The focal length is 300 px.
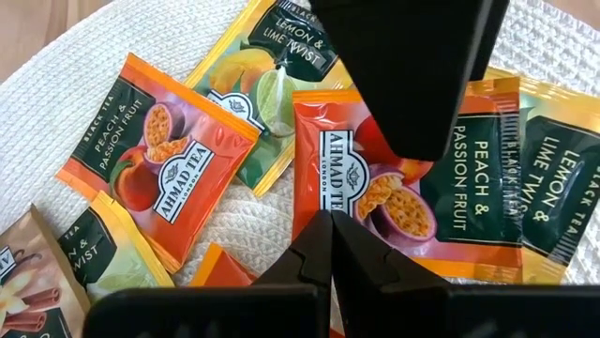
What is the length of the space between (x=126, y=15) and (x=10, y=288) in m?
0.14

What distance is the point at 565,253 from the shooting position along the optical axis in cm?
9.0

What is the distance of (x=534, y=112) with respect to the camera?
101 millimetres

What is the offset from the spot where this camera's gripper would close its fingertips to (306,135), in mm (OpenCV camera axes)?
(-9, -31, -1)

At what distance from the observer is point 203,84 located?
0.13 m

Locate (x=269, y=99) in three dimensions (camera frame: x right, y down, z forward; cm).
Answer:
(-1.3, -2.9, 12.2)

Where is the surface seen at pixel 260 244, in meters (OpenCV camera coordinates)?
(-0.015, 0.027, 0.111)

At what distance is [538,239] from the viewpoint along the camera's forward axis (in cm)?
9.2

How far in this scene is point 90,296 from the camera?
0.11 m

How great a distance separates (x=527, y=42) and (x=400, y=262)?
4.16 inches

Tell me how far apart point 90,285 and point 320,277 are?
10.2 centimetres

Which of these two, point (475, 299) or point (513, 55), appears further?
point (513, 55)

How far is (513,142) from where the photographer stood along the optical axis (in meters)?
0.10

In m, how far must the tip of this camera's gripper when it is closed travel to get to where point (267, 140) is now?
0.04

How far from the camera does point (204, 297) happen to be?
0.03m

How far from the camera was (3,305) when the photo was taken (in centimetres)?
11.6

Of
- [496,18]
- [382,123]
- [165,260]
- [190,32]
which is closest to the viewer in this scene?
[382,123]

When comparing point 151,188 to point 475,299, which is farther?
point 151,188

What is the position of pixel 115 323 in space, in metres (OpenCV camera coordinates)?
(-0.022, 0.018, 0.035)

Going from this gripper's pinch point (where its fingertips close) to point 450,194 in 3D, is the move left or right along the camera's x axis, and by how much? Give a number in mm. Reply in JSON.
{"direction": "right", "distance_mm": 37}

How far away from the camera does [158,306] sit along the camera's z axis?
0.113ft

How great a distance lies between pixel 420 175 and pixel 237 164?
6.5 centimetres

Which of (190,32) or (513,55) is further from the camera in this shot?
(190,32)

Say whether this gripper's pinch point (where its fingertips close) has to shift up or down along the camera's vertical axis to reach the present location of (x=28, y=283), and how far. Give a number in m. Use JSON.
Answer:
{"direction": "down", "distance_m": 0.025}

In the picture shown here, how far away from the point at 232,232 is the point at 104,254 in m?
0.05

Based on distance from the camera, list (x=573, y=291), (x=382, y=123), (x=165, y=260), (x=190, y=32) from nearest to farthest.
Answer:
(x=573, y=291), (x=382, y=123), (x=165, y=260), (x=190, y=32)
